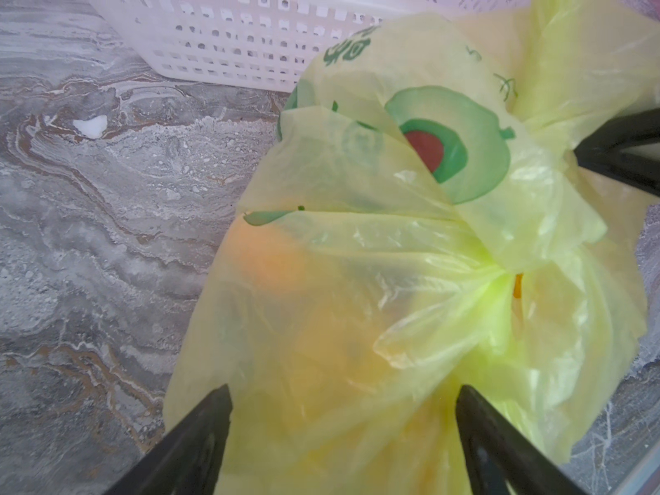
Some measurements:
Measured from the fingertips, the plastic bag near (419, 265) is 51 mm away.
Centering the claw on the white perforated basket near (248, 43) means moving it 58 mm to the left and 115 mm up.
